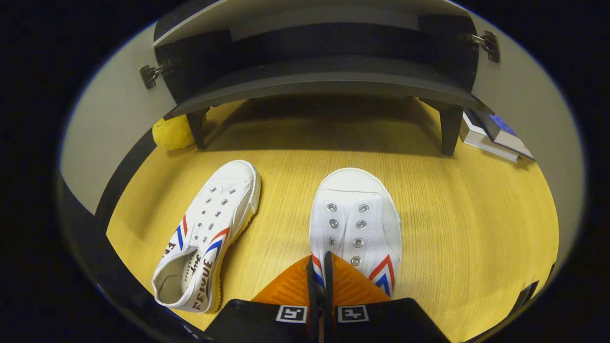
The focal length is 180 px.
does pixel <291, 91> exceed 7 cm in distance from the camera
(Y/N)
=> Y.
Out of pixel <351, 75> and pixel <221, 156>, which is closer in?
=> Pixel <351, 75>.
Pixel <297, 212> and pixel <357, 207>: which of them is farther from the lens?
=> Pixel <297, 212>.
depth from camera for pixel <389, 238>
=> Around 11.7 cm.
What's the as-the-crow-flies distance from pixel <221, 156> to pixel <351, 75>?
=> Around 23.6 cm.
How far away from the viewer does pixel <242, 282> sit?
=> Around 13.0 cm.
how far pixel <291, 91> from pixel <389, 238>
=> Around 18.3 cm.
